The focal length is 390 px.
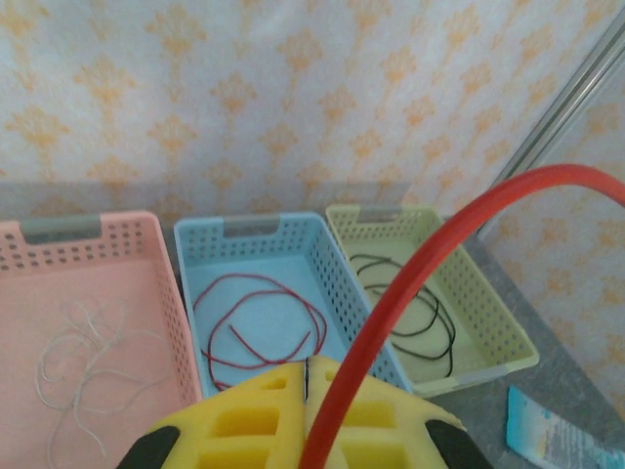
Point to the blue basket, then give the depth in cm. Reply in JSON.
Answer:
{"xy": [253, 231], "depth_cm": 54.1}

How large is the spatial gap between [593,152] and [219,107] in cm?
60.7

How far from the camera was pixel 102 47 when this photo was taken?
1.277 ft

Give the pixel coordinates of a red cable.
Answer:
[439,244]

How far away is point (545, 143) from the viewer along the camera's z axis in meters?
0.68

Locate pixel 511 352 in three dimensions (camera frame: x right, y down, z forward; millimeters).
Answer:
(279, 160, 522)

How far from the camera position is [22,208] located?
48.9 centimetres

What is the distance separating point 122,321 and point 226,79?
31.4 centimetres

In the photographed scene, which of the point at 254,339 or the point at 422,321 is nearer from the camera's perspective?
the point at 254,339

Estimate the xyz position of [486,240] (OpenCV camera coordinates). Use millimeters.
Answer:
(392, 12, 838)

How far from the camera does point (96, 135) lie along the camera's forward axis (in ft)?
1.48

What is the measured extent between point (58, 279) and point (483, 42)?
0.64 meters

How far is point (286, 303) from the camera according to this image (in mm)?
540

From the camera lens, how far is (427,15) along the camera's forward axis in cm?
47.5

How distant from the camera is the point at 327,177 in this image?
625 mm

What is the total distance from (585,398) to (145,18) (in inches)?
29.97

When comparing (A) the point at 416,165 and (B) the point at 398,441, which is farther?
(A) the point at 416,165

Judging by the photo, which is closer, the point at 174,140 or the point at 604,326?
the point at 174,140

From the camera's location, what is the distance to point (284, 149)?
0.56 m
